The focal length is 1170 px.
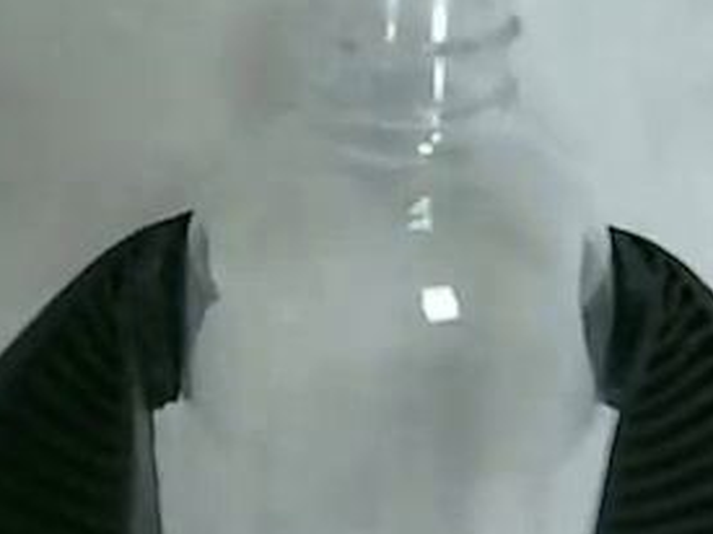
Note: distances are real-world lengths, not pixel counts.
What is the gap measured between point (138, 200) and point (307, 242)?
0.070 feet

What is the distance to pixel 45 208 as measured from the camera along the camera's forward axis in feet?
0.45

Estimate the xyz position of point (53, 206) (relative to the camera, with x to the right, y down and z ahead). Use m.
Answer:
(-0.035, -0.007, 0.137)

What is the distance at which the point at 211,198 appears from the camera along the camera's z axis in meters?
0.13

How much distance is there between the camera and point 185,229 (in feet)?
0.44

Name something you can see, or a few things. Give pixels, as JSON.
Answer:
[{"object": "clear bottle", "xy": [405, 351]}]

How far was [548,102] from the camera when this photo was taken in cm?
12.7

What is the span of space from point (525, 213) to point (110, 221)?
0.159ft

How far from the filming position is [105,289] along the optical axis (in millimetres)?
121

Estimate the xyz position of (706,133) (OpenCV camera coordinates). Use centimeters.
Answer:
(3.9, -1.5, 12.7)

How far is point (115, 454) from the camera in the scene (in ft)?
0.34

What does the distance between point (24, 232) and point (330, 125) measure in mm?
39

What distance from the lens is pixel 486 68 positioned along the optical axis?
0.409ft

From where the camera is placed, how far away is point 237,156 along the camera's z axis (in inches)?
5.23
